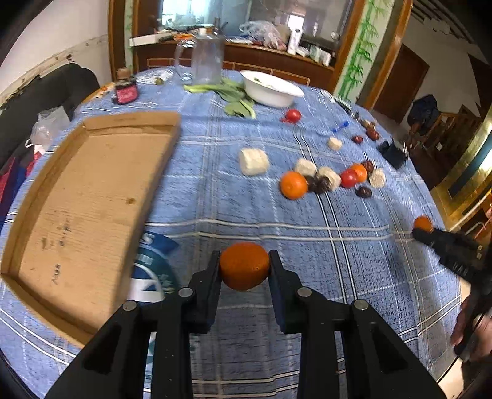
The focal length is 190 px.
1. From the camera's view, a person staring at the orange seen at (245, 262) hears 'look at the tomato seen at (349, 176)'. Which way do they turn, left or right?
right
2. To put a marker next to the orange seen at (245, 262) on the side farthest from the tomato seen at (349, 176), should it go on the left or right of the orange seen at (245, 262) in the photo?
left
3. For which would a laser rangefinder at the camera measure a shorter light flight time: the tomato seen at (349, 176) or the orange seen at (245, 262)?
the orange
